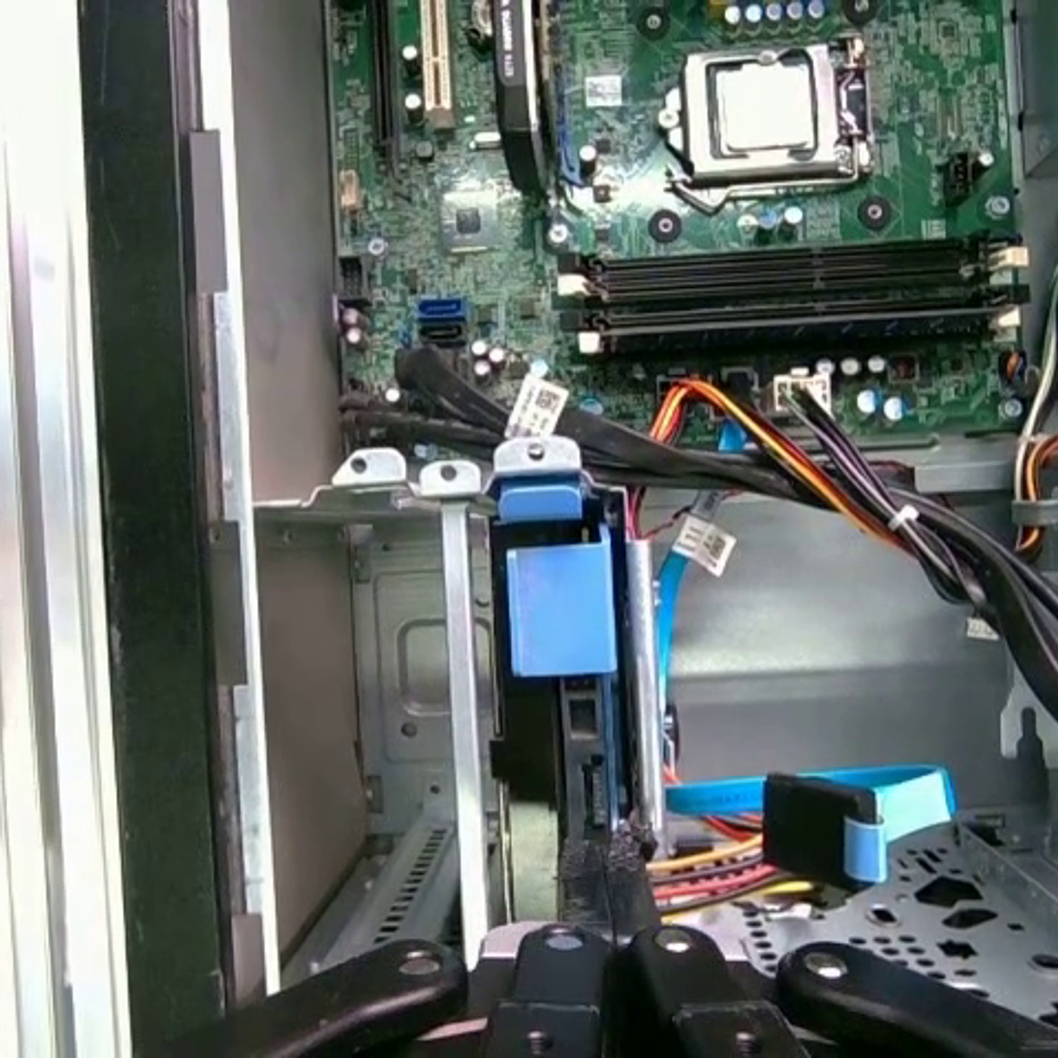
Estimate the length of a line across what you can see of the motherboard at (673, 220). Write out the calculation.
Real size: about 24.5 cm
Endpoints: (338, 220), (1015, 220)
Apparent size = 1015 - 338 = 677 px
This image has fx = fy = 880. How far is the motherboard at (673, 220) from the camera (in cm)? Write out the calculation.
Distance from the camera = focal length * real size / apparent size = 880 * 24.5 / 677 = 31.8 cm
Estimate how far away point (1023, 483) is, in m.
0.292
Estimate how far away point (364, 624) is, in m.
0.334
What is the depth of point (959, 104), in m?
0.311
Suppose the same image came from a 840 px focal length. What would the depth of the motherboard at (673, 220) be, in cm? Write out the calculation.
Distance from the camera = focal length * real size / apparent size = 840 * 24.5 / 677 = 30.4 cm
